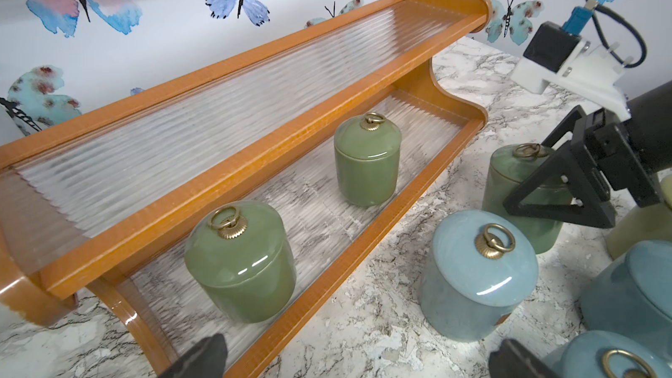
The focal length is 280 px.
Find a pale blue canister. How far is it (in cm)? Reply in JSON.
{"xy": [620, 377], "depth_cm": 16.3}
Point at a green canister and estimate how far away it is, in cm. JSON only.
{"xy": [240, 261], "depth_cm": 20.0}
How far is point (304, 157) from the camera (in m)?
0.418
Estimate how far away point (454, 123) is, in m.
0.471
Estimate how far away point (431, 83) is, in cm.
46.5
